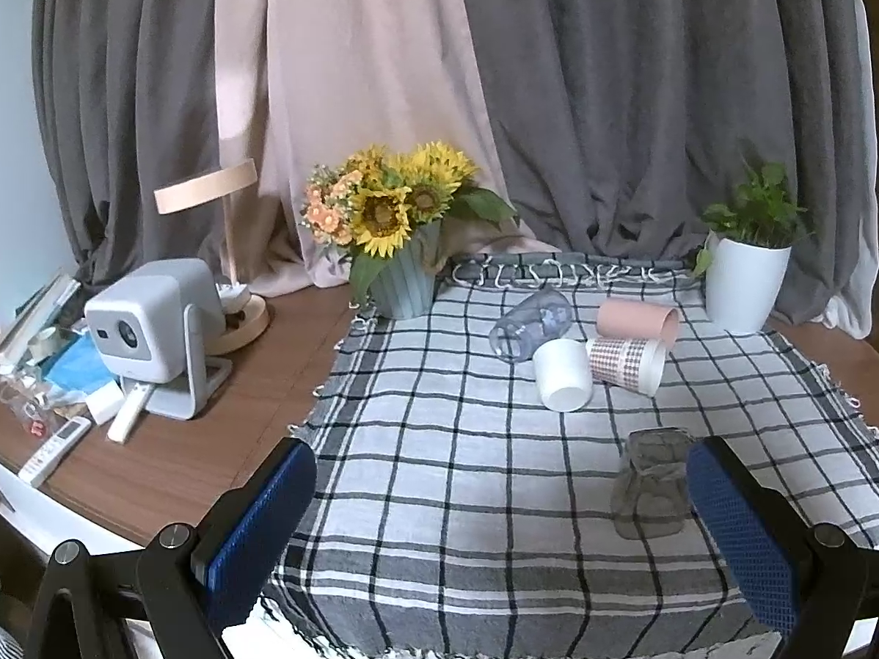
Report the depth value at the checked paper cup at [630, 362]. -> 51 cm.
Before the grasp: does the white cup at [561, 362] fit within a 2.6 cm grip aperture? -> No.
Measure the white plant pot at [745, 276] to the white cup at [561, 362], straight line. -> 33 cm.
